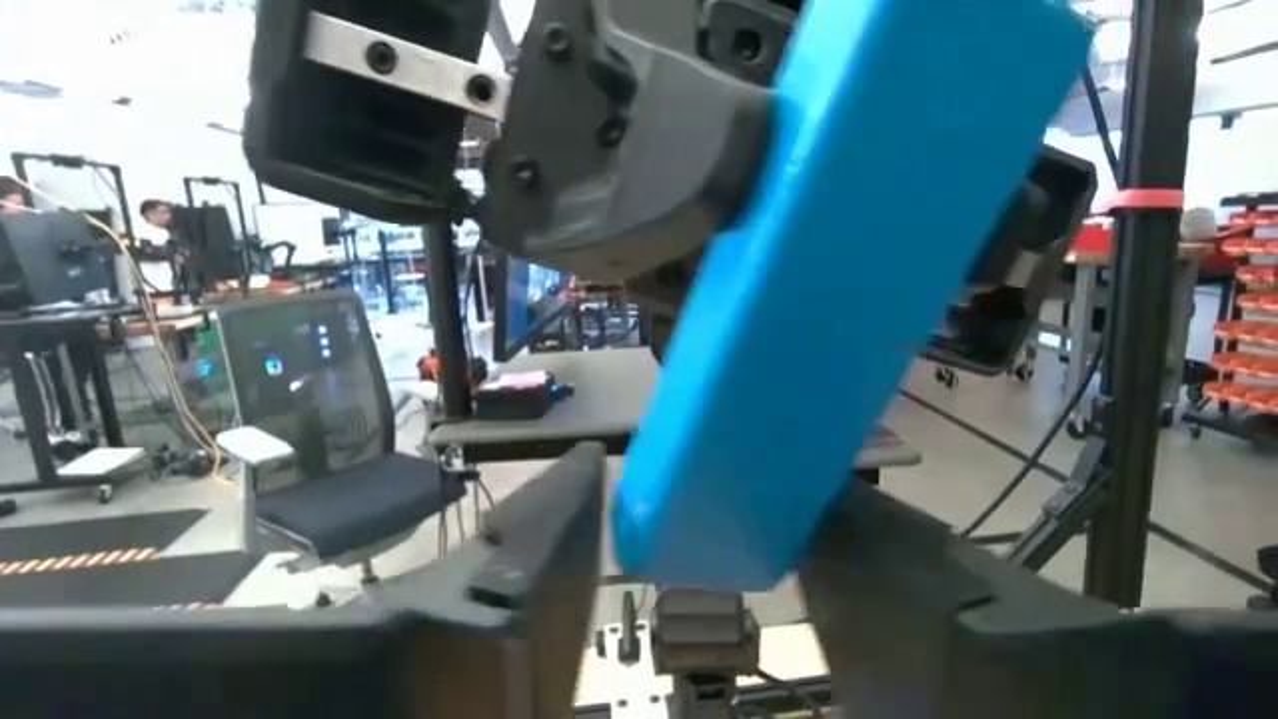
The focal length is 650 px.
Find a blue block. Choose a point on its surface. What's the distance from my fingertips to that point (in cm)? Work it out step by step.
Where the fingertips would meet: at (704, 479), depth ≈ 11.0 cm
Blue block: at (925, 82), depth ≈ 6.1 cm
Forward = object depth - fingertip depth = 6.1 - 11.0 = -4.9 cm
Right of the fingertips ≈ 1.7 cm
Down from the fingertips ≈ -4.6 cm
Total distance = √(forward² + right² + down²) = √((-4.9)² + 1.7² + (-4.6)²) = 6.9 cm
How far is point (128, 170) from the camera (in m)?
3.968
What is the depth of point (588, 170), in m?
0.126
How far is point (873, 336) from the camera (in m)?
0.072
